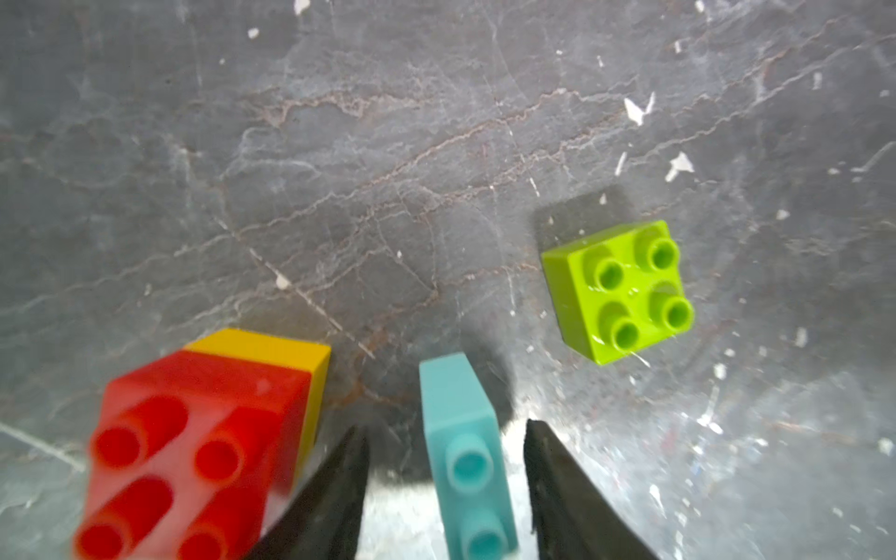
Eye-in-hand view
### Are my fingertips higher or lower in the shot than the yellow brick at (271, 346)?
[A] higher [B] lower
B

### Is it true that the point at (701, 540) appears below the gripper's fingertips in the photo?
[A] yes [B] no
A

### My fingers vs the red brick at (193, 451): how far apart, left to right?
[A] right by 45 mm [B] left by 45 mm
B

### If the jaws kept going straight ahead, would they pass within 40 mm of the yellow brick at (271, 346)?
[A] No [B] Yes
A

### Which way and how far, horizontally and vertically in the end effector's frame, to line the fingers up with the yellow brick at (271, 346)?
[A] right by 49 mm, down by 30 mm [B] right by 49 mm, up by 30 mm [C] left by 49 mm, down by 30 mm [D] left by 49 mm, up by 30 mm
D

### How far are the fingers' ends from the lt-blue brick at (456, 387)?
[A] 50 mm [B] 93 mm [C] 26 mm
C

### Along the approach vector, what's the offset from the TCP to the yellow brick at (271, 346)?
7 mm.

